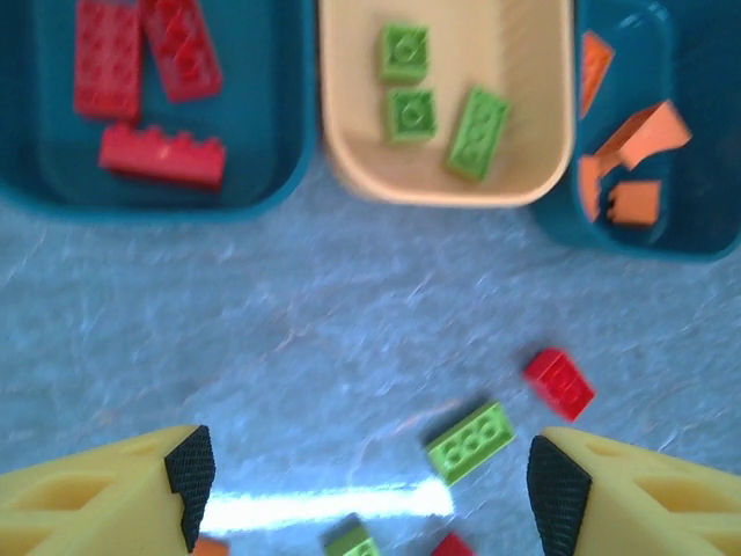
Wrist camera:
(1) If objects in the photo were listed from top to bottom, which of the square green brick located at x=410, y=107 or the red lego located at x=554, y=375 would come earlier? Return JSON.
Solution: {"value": "the square green brick"}
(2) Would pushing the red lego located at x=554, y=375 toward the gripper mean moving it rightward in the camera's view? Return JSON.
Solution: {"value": "no"}
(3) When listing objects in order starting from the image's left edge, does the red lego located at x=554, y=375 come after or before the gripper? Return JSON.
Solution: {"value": "after"}
